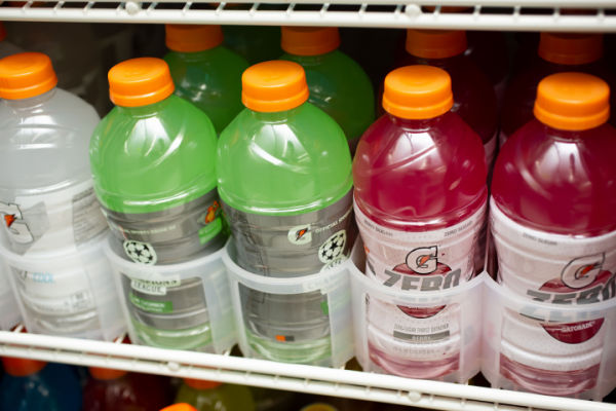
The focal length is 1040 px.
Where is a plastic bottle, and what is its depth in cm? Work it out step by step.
Position in the image: (418, 217)
Edge pixels: (415, 377), (421, 66)
Size in pixels = √((421 − 415)² + (377 − 66)²) = 311 px
Real size ≈ 21.0 cm
Depth = focal length × real size ÷ size in pixels = 1040 × 21.0 ÷ 311 = 70.2 cm
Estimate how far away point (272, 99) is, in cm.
69.0
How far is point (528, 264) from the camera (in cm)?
68.8
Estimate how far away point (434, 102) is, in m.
0.668
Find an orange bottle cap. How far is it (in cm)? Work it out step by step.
Position in the image: (572, 102)
Edge pixels: (535, 101), (609, 102)
Size in pixels = √((609 − 535)² + (102 − 101)²) = 74 px
Real size ≈ 4.6 cm
Depth = focal length × real size ÷ size in pixels = 1040 × 4.6 ÷ 74 = 64.6 cm
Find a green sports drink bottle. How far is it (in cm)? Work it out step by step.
Position in the image: (284, 207)
Edge pixels: (278, 61), (293, 361)
Size in pixels = √((293 − 278)² + (361 − 61)²) = 300 px
Real size ≈ 21.0 cm
Depth = focal length × real size ÷ size in pixels = 1040 × 21.0 ÷ 300 = 72.8 cm
